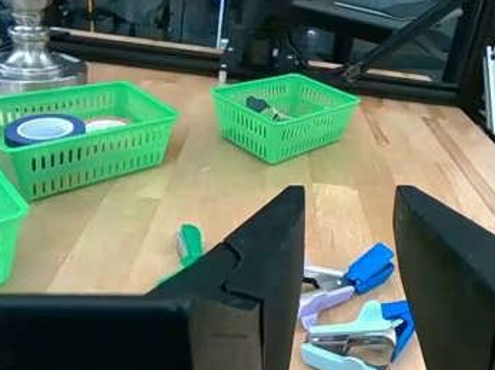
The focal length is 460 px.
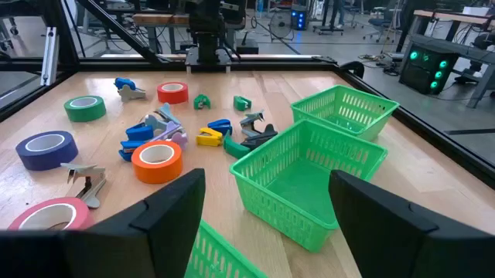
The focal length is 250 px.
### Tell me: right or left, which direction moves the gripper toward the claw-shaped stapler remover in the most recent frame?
Left.

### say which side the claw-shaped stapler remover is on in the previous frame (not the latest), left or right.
Right.

